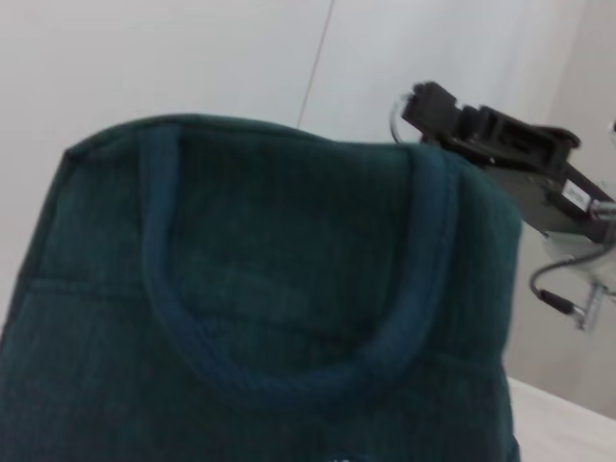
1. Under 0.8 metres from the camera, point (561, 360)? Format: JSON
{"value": false}
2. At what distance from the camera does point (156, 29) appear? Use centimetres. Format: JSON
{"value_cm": 48.5}
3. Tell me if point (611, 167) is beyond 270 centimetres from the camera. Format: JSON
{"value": false}
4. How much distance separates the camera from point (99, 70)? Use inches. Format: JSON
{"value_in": 18.0}
